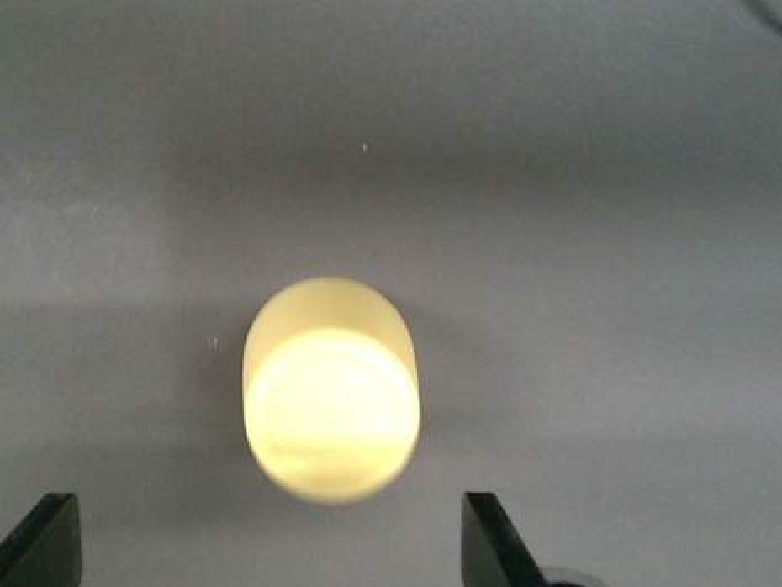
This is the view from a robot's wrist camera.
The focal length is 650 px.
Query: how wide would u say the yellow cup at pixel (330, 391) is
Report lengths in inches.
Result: 2.3 in
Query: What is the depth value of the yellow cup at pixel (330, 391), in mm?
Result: 204 mm
